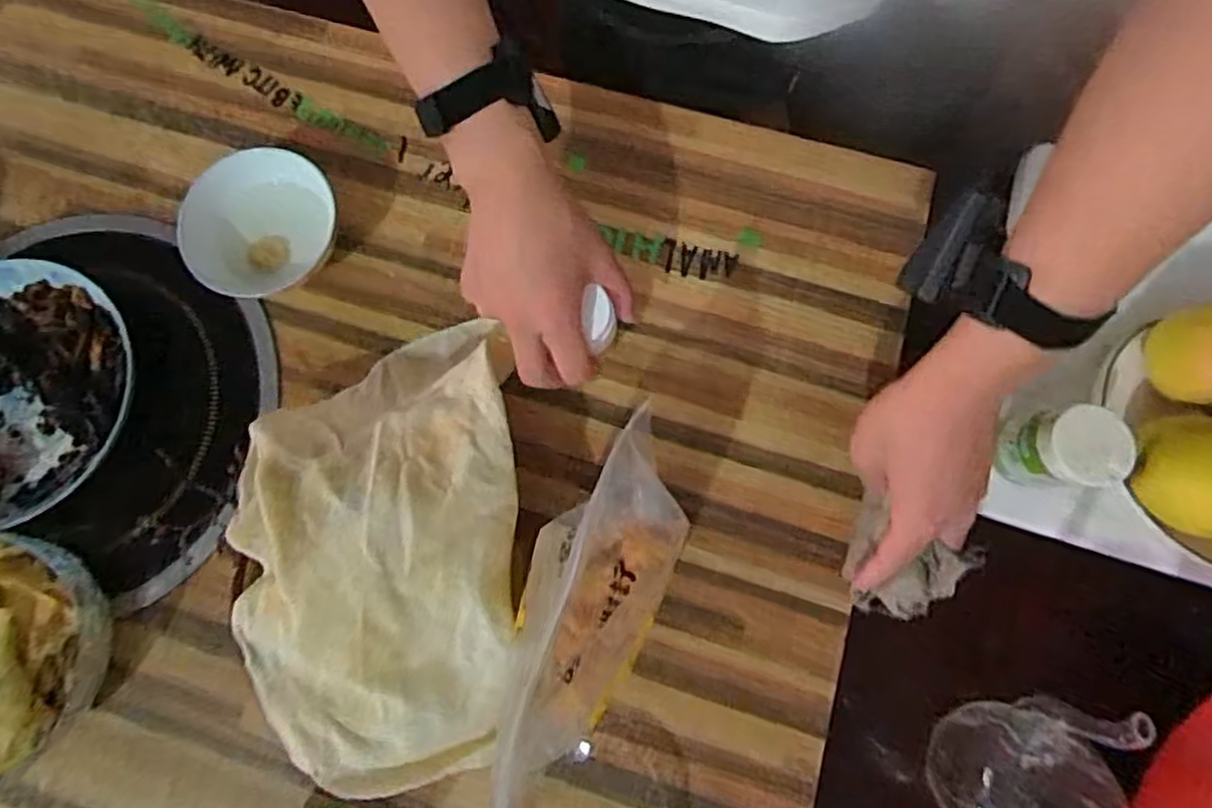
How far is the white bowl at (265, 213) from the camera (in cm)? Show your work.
Edge pixels: (175, 222), (336, 222)
Physical span ≈ 12.3 cm
Apparent span = 336 − 175 = 161 px
Focal length ≈ 730 px
Distance = focal length × physical span / apparent span = 730 × 12.3 / 161 = 55.8 cm
